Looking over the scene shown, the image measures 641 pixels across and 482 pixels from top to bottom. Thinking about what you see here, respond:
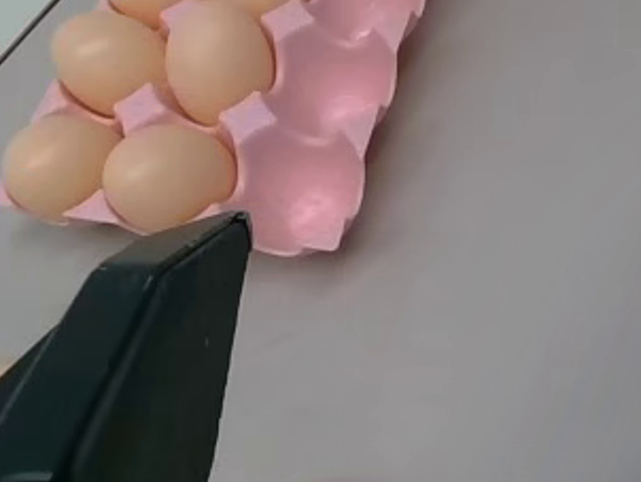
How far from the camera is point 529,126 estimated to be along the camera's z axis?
29.6cm

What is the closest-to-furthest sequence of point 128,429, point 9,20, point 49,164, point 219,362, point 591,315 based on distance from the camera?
point 128,429 → point 219,362 → point 591,315 → point 49,164 → point 9,20

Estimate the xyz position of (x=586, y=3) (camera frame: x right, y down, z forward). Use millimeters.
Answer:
(107, -96, 321)

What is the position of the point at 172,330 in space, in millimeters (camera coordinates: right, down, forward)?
(-13, 8, 79)

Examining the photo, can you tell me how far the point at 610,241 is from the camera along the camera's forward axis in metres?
0.26

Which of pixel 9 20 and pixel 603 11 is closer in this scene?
pixel 603 11

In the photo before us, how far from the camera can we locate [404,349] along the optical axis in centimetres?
26.4

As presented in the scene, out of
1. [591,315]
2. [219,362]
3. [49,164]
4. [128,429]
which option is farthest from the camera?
[49,164]

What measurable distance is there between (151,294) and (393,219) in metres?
0.22

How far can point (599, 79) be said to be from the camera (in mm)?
298

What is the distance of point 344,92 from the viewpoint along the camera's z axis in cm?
31.9

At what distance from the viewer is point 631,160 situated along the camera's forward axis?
0.28 meters

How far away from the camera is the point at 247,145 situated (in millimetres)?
295

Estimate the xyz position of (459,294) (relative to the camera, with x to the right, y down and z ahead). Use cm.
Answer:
(4.5, 1.7, 26.8)

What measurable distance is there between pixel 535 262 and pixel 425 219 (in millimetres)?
43

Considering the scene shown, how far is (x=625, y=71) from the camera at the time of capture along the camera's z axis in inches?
11.67

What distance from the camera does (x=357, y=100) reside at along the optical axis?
31.4 centimetres

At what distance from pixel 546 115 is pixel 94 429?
0.26 metres

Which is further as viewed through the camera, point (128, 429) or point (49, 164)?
point (49, 164)

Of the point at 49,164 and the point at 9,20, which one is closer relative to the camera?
the point at 49,164

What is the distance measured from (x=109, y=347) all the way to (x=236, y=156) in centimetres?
22.8

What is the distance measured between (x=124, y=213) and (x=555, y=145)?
0.15 m

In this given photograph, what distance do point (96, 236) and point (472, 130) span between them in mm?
147
